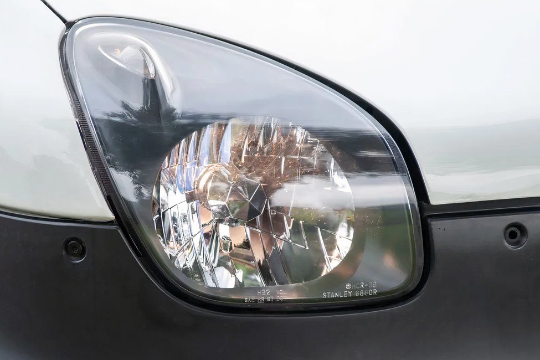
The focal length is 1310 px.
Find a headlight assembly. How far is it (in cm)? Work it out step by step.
Pixel: (242, 168)
Opposite edges: (64, 50), (415, 283)
Size in pixels = √((415 − 64)² + (283 − 50)²) = 421 px
True size ≈ 31.4 cm
Depth = focal length × true size / size in pixels = 1310 × 31.4 / 421 = 97.7 cm
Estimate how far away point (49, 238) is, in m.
0.973
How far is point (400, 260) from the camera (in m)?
0.981
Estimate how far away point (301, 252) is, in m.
0.980
